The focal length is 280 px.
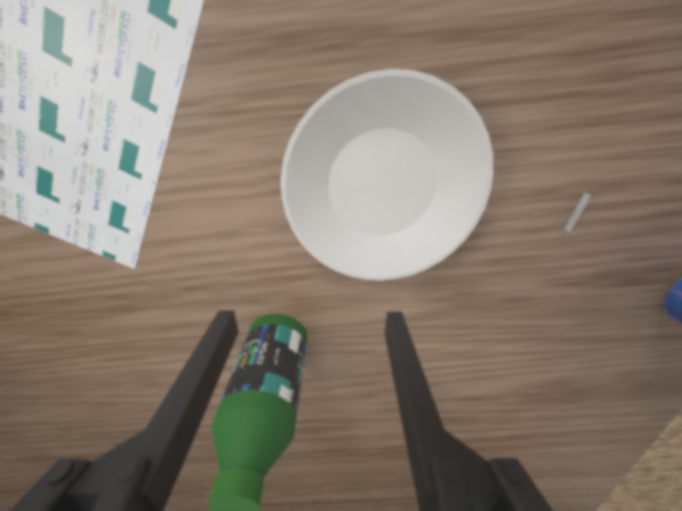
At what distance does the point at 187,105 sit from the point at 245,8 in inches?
2.62

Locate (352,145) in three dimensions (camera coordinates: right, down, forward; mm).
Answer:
(8, -74, 187)

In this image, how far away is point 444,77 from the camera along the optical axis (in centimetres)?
17.2

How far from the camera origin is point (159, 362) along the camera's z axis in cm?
29.9

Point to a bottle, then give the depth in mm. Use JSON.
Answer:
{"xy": [257, 410], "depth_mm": 184}

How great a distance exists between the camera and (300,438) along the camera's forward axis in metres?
0.374

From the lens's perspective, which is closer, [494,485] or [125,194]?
[494,485]

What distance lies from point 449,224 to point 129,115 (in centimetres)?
23.1

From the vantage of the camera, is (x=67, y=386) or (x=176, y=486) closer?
(x=67, y=386)

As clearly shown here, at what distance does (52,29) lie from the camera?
160mm

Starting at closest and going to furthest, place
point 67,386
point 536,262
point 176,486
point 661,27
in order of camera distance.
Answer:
1. point 661,27
2. point 536,262
3. point 67,386
4. point 176,486

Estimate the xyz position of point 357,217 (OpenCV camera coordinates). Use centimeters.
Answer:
(1.3, -2.9, 21.3)

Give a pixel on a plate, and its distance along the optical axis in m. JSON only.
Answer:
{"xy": [386, 174], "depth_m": 0.197}

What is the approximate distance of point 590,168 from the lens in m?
0.199

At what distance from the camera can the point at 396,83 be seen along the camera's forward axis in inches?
6.18

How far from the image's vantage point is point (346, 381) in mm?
315

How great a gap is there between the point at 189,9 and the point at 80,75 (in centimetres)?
8.2

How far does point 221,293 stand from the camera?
0.253 m

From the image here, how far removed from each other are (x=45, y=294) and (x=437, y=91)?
1.195 ft
